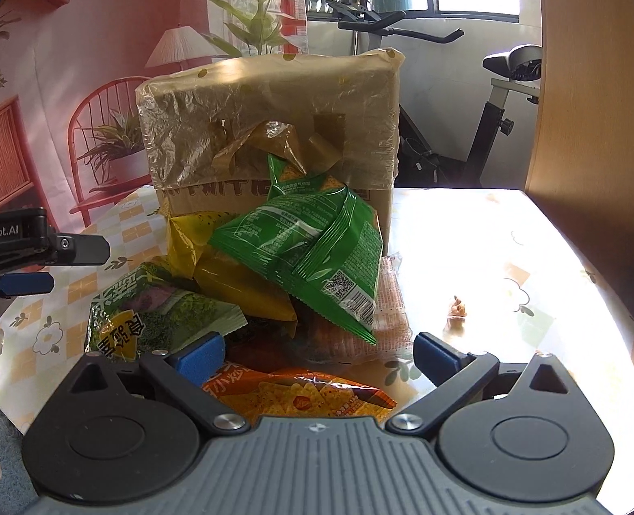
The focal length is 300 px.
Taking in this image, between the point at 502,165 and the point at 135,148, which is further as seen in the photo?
the point at 502,165

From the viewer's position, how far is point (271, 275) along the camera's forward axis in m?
0.15

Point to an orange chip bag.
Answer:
[315,394]

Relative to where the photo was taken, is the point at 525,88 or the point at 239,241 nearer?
the point at 239,241

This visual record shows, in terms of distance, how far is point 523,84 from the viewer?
24.52 inches

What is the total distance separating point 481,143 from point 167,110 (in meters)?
0.91

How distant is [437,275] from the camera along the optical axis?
31.8 cm

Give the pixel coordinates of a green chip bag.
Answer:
[312,245]

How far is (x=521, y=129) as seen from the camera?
2.760ft

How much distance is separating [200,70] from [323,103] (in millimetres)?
129

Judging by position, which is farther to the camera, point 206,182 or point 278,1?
point 278,1

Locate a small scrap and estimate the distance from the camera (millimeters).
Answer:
(457, 307), 259 millimeters

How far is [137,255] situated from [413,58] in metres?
1.39

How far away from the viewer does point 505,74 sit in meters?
0.62

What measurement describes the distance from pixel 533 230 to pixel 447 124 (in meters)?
0.99

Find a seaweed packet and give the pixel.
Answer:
(157,313)

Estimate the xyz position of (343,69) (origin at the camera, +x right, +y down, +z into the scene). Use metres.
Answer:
(0.021, -0.154, 0.213)

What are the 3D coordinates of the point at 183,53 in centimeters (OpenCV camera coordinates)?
(-41.5, -63.7, 72.0)

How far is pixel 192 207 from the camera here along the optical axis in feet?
1.12

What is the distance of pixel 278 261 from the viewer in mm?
158

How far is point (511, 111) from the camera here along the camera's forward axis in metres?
0.80
